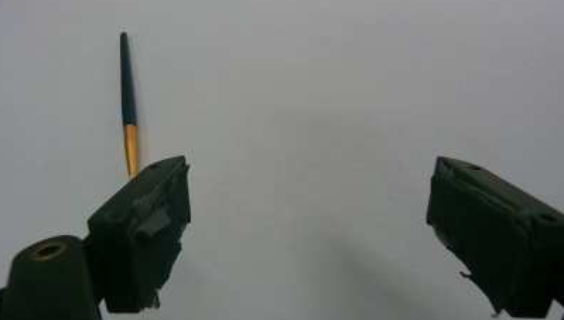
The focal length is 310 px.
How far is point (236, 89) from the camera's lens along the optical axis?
0.203 m

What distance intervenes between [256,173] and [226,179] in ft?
0.053

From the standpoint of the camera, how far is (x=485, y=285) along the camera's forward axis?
0.074 metres

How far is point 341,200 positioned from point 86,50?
23.0 cm

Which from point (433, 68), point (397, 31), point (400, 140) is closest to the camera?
point (400, 140)

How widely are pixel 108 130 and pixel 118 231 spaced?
149 millimetres

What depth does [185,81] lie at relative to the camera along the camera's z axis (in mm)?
211

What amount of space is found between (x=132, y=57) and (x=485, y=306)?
0.858ft

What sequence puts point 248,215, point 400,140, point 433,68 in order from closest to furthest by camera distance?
1. point 248,215
2. point 400,140
3. point 433,68

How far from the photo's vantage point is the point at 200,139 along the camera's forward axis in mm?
181

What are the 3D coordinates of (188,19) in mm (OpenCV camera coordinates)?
(-78, -118, 255)

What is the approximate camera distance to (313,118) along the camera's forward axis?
0.185 meters

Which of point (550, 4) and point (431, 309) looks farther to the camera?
point (550, 4)

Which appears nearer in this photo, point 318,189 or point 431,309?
point 431,309

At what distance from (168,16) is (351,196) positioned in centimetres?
21.9

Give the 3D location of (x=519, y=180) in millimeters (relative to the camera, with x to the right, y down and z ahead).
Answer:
(119, 10, 153)

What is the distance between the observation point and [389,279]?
13.2 cm

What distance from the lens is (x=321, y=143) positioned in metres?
0.174

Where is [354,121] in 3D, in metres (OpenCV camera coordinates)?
(0.042, -0.023, 0.182)

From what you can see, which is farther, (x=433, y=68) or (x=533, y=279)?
(x=433, y=68)

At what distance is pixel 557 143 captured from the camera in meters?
0.164

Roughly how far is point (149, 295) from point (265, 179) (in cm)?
9.6

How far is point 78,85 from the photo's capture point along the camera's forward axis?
0.216 metres
